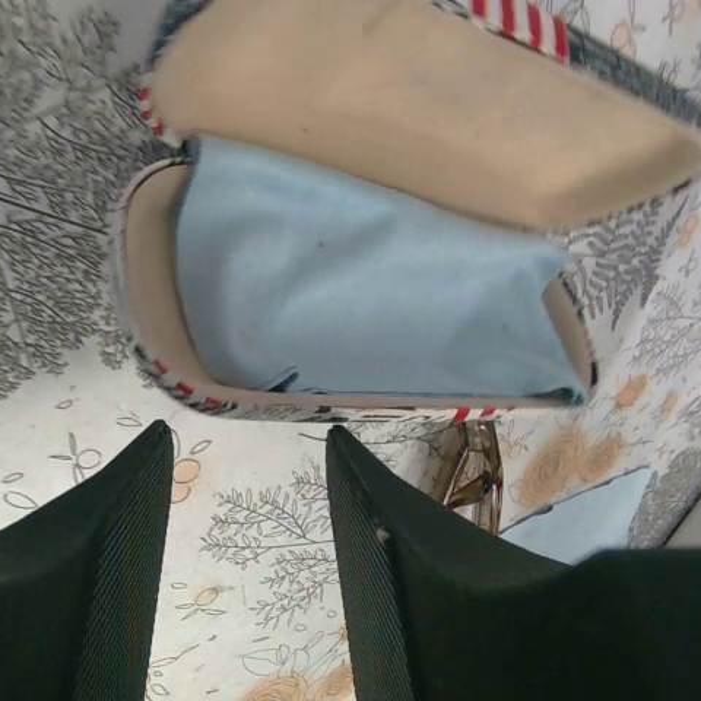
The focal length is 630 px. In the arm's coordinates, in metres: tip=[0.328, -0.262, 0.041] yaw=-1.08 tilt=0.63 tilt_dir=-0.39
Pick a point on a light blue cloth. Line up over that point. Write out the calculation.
Light blue cloth: pixel (358, 292)
Spot straight below the gripper: (190, 370)
Offset right in the image ≈ 0.041 m
Offset up in the image ≈ 0.023 m
Image right, in the arm's axes = (cos(yaw), sin(yaw)) = (cos(-1.08), sin(-1.08)) = (0.471, -0.882)
Image up, in the arm's axes = (-sin(yaw), cos(yaw)) = (0.882, 0.471)
Move = offset right · image right + offset up · image up = 0.041 · (0.471, -0.882) + 0.023 · (0.882, 0.471) = (0.040, -0.025) m
Target = tip + move = (0.328, -0.262) + (0.040, -0.025) = (0.368, -0.287) m
Length of the move = √(0.040² + (-0.025)²) = 0.047 m
Lined up before the move (within 0.02 m)? 0.047 ≥ 0.02, so no
